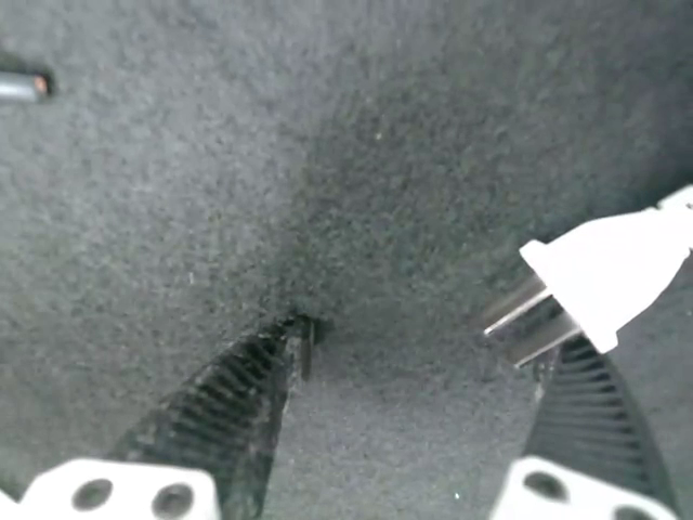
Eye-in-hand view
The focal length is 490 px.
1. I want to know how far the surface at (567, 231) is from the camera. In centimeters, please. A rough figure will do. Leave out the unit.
10
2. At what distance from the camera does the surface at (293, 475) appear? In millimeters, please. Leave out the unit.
147
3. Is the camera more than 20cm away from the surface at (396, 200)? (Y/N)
N.
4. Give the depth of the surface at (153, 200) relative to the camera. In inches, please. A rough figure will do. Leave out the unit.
4
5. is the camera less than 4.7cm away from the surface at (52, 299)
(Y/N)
N.
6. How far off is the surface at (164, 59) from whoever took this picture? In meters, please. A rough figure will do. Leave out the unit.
0.08
